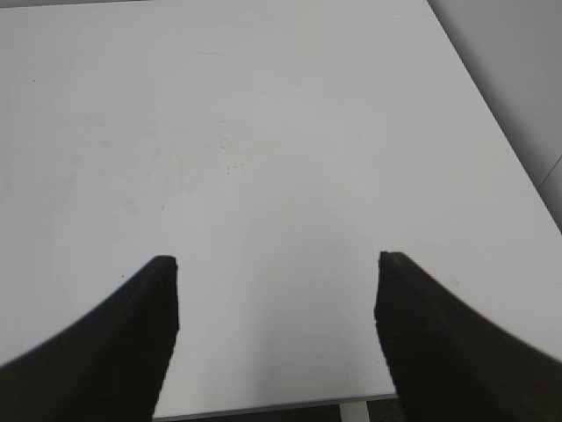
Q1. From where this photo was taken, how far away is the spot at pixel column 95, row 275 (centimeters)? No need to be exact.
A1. 39 cm.

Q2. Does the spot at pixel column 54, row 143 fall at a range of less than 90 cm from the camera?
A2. Yes.

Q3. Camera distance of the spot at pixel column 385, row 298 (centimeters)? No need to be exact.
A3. 11 cm.

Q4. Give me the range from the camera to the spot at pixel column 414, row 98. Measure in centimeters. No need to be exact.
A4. 54 cm.

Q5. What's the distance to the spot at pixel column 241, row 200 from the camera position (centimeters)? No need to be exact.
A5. 44 cm.

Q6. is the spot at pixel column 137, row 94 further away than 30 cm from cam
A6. Yes.

